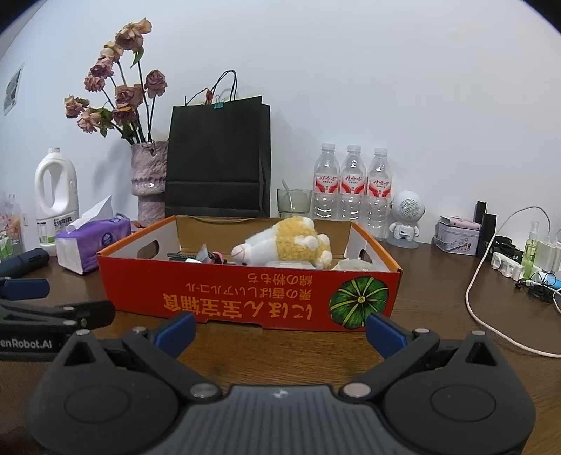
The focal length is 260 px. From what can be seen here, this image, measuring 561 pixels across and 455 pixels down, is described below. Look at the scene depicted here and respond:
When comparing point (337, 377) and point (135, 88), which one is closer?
point (337, 377)

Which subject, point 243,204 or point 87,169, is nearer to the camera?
point 243,204

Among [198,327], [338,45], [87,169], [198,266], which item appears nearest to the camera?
[198,266]

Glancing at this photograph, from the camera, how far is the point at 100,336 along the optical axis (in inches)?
8.40

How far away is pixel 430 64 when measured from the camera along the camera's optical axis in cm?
47.3

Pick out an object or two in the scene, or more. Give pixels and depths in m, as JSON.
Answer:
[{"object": "plush toy", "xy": [284, 246], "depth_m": 0.317}, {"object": "red cardboard box", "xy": [245, 298], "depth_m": 0.243}, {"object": "wooden bench", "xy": [438, 308], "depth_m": 0.301}]

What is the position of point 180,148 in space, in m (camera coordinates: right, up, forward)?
(-0.249, 0.256, 0.574)

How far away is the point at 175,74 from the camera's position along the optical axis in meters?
0.620

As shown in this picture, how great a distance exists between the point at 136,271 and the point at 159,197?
0.478 metres

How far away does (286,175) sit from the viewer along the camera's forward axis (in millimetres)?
658

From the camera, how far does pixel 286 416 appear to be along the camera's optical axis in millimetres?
47

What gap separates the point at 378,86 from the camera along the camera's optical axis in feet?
1.745

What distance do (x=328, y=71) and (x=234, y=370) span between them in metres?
0.682

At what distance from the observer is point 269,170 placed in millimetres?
630

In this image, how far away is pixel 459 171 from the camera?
548mm

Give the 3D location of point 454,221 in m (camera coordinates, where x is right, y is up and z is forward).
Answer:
(0.414, 0.073, 0.523)

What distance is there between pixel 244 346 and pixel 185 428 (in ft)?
0.651

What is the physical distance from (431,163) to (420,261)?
28.0 cm
